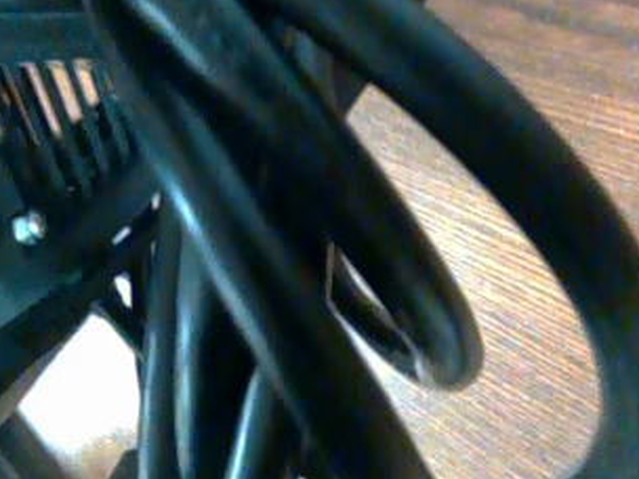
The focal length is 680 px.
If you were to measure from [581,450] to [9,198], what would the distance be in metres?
0.195

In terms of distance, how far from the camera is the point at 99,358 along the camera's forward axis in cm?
39.2

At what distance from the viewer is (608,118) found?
0.230 metres

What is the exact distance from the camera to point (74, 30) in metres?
0.111

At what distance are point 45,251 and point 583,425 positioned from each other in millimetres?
182

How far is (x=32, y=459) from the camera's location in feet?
1.415

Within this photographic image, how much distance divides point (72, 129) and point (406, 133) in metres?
0.172

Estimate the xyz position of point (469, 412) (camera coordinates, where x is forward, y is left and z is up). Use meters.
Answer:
(0.254, -0.052, -0.062)

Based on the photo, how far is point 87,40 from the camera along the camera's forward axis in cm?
11.3

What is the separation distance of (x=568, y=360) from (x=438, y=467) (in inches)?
2.49

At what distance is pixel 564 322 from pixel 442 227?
0.173ft

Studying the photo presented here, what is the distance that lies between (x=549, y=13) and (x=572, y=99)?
0.031 m

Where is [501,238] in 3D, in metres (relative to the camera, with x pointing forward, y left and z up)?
(0.250, -0.062, 0.000)

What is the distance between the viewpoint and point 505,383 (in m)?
0.247

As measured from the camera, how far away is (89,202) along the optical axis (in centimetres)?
12.6

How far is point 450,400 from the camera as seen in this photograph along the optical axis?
0.847 ft

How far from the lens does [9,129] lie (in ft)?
0.364

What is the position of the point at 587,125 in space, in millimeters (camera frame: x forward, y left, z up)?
(233, -84, 37)
